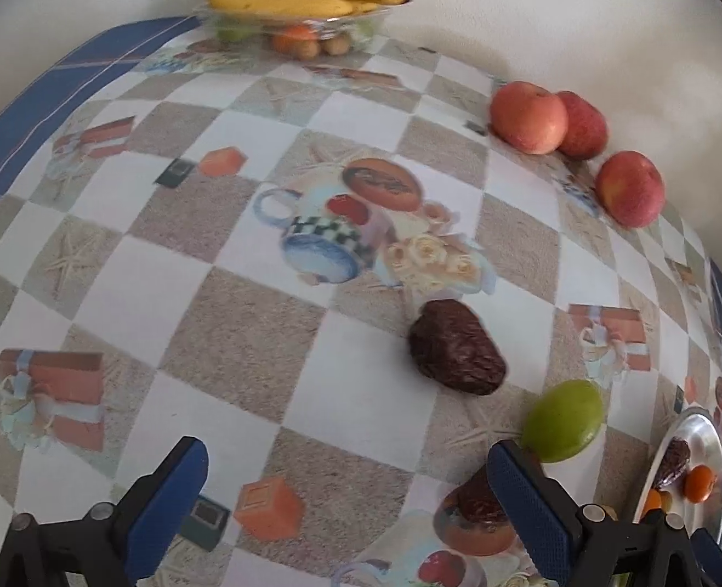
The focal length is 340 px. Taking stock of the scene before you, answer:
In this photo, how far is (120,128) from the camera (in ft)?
0.64

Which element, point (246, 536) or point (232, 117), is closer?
point (246, 536)

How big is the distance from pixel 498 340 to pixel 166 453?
0.584 feet

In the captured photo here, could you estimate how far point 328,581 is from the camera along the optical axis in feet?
0.35

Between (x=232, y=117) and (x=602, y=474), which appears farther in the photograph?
(x=232, y=117)

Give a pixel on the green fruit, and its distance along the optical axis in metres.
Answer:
[564, 421], 0.132 metres

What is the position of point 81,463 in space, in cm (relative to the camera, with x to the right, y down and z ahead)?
(-13.5, 7.6, 10.5)

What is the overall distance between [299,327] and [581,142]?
32.2 cm

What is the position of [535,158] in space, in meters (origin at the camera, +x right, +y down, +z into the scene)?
(0.161, -0.129, 0.266)

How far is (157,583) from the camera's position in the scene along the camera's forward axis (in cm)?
8.9

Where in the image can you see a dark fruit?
(457, 347)

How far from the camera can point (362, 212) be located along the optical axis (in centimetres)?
19.2

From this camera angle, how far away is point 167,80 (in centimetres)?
23.2

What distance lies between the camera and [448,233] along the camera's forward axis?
0.20m

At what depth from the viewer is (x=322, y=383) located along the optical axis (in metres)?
0.15

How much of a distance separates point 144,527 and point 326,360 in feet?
0.36

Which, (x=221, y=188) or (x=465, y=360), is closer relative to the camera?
(x=465, y=360)

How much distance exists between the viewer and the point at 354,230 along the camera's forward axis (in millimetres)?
186

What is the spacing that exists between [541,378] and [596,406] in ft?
0.13
